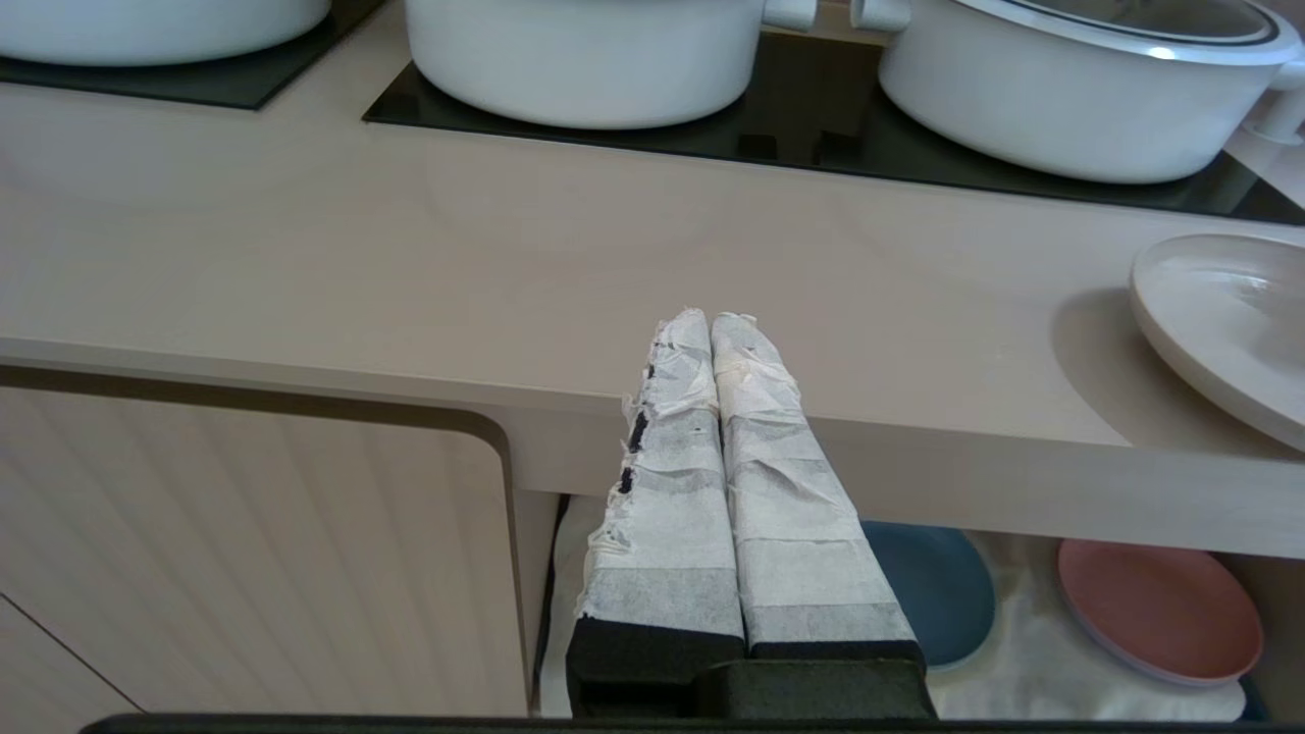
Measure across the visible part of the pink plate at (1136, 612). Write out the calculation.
True size ≈ 20.2 cm
Edges: (1068, 606), (1260, 624)
Size in the image = √((1260 − 1068)² + (624 − 606)²) = 193 px
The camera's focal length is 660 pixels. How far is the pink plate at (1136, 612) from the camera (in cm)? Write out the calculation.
Distance = focal length × true size ÷ size in the image = 660 × 20.2 ÷ 193 = 69.1 cm
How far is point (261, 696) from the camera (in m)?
0.637
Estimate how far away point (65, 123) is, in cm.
48.2
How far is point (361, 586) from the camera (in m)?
0.476
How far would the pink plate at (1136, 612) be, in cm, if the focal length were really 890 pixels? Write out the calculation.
Distance = focal length × true size ÷ size in the image = 890 × 20.2 ÷ 193 = 93.2 cm
